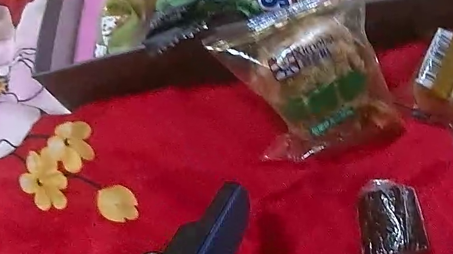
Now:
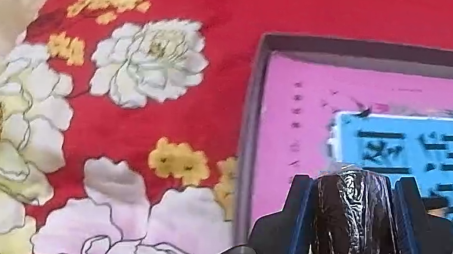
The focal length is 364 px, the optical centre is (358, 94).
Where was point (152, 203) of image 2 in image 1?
[16, 26]
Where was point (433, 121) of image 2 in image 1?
out of view
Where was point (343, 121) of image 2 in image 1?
out of view
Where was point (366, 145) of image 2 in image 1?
out of view
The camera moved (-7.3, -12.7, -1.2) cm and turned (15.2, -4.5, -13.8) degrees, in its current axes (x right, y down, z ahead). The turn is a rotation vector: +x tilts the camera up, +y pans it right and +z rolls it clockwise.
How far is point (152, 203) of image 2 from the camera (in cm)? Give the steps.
Same point in image 1: (16, 26)
Lens distortion: too large to triangulate
Depth ≈ 20.5 cm
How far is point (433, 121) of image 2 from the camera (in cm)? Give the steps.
Same point in image 1: out of view, so can't triangulate
Depth ≈ 29.7 cm
